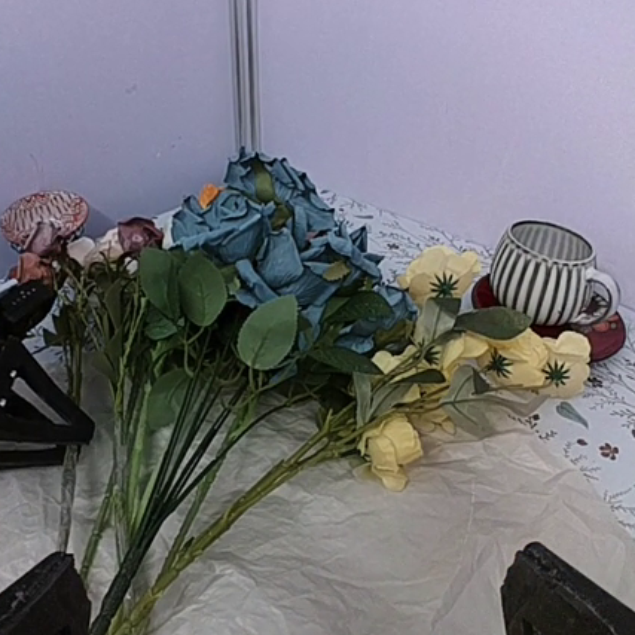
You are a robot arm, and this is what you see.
Determine the axial distance between the fingertips and the mug. Give it in centimetres.
Answer: 31.0 cm
If I wanted my jaws lined up with the mug, how far would I slide sideways (centimetres)?
Answer: Right: 21.6 cm
